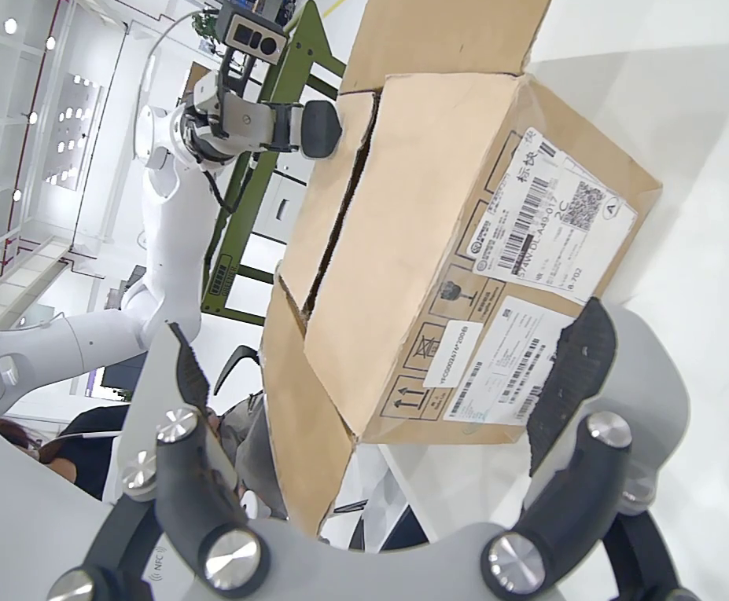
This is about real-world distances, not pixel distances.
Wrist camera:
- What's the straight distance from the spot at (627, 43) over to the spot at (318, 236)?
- about 33.5 cm
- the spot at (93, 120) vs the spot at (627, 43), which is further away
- the spot at (93, 120)
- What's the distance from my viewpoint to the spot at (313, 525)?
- about 27.5 cm
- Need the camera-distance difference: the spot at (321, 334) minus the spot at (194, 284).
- about -29.8 cm
